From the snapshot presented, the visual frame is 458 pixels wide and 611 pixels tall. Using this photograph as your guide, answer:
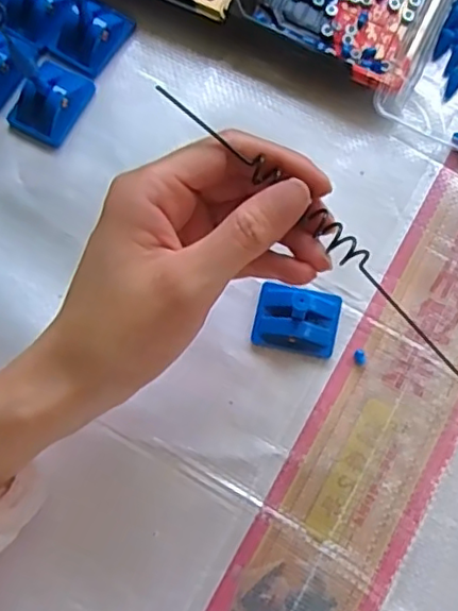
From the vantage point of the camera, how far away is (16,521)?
0.987 ft

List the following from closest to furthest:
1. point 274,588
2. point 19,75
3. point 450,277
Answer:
point 274,588
point 450,277
point 19,75

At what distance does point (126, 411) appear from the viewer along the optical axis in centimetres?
34.1

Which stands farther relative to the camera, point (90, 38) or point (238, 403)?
point (90, 38)

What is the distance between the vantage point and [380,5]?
1.286 feet

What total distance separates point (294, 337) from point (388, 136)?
13.4 centimetres

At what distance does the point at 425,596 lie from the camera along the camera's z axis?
31.1cm

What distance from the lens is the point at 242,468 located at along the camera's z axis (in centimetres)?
33.3

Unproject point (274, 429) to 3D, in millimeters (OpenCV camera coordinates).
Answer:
(25, 65, 338)

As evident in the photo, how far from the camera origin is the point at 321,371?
0.34 m

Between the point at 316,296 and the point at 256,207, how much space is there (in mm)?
110

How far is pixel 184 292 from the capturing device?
0.24m

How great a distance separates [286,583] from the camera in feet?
1.04

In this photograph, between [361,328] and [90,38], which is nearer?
[361,328]

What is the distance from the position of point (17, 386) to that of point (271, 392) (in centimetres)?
13.3

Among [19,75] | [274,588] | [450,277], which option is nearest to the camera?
[274,588]

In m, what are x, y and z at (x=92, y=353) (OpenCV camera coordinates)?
(-0.051, 0.018, 0.253)

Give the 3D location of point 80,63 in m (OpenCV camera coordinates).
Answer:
(-0.086, -0.142, 0.396)

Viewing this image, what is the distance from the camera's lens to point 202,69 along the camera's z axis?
1.294 ft

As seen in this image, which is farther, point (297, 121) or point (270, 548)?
point (297, 121)

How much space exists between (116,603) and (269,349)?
0.479ft

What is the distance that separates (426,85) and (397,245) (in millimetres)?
102

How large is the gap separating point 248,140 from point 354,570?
0.692 feet
